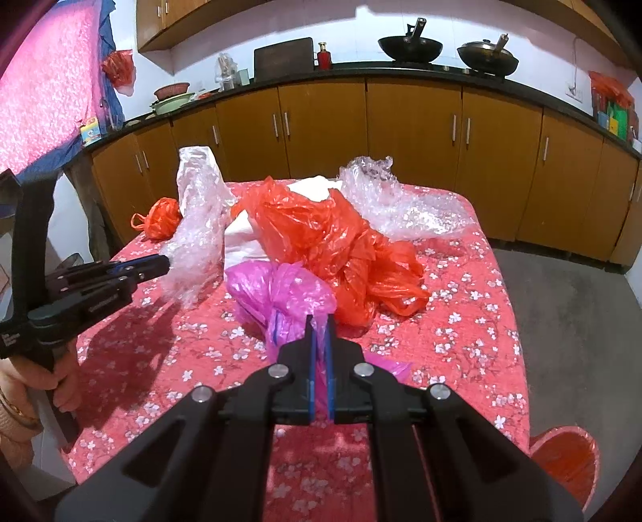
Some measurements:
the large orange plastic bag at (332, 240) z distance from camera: 16.8cm.
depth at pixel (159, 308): 21.9cm.
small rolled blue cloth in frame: No.
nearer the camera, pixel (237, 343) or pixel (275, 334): Pixel (275, 334).
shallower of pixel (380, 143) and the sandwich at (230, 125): No sandwich in this image.
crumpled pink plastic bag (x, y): (277, 292)
